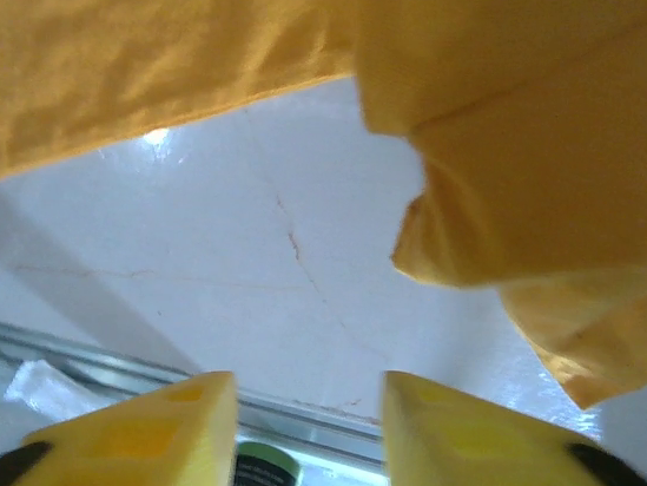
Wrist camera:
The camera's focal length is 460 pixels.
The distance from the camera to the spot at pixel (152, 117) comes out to 5.6 inches.
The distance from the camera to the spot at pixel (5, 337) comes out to 12.4 inches.
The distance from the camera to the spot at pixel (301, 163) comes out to 5.6 inches.
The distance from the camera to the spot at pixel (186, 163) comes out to 6.1 inches.
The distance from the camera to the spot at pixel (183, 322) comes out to 9.0 inches.
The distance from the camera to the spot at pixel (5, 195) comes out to 7.7 inches.
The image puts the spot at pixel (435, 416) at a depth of 2.9 inches.
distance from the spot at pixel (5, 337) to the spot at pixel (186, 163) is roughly 10.1 inches
